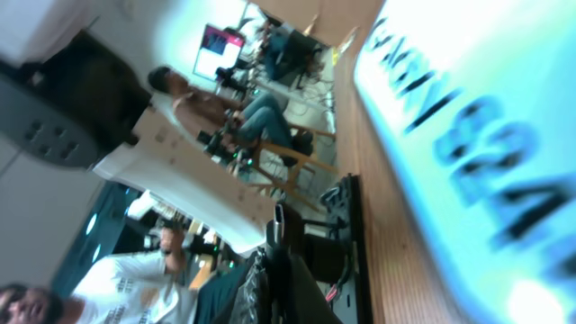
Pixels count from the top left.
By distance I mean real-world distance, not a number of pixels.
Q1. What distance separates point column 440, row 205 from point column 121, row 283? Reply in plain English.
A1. Straight-line distance, point column 440, row 205 to point column 121, row 283: 1238 mm.

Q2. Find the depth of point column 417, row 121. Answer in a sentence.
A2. Seen from the camera, point column 417, row 121 lies at a depth of 414 mm.

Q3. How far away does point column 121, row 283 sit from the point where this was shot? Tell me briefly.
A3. Point column 121, row 283 sits 1146 mm from the camera.

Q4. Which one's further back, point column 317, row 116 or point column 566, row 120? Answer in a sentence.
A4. In terms of distance to the camera, between point column 317, row 116 and point column 566, row 120 the larger belongs to point column 317, row 116.

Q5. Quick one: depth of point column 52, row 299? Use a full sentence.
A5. The distance between the camera and point column 52, row 299 comes out to 981 mm.

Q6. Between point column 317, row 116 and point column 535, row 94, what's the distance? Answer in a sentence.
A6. The 3D distance between point column 317, row 116 and point column 535, row 94 comes to 2910 mm.

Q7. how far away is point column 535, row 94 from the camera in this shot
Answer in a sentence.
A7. The estimated depth of point column 535, row 94 from the camera is 274 mm.

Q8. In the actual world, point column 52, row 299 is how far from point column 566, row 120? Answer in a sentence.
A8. The estimated distance from point column 566, row 120 to point column 52, row 299 is 1360 mm.

